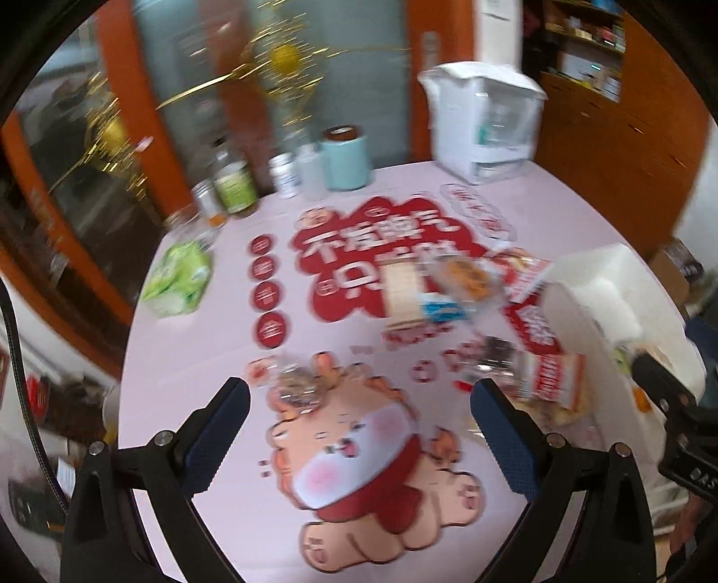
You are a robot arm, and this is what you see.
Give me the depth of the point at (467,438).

Approximately 277mm.

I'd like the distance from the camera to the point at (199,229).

It's 537mm away.

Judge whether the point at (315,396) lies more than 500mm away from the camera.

Nope

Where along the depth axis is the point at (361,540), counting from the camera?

Estimated at 217mm.

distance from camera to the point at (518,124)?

I'd estimate 491mm.

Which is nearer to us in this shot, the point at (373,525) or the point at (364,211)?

The point at (373,525), by the look of it.

